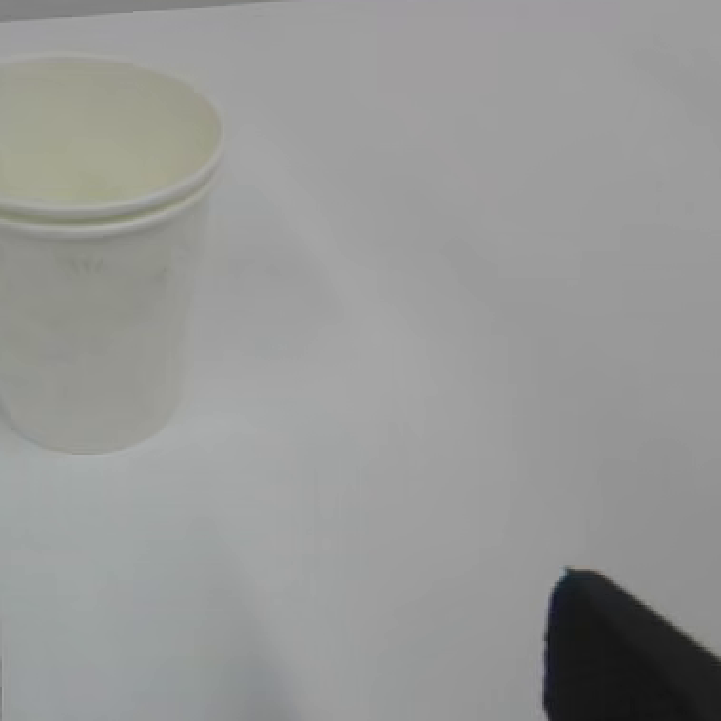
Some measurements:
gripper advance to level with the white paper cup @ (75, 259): 9.8 centimetres
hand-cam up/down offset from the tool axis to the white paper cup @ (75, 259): up by 2.8 centimetres
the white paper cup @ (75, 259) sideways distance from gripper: left by 4.2 centimetres
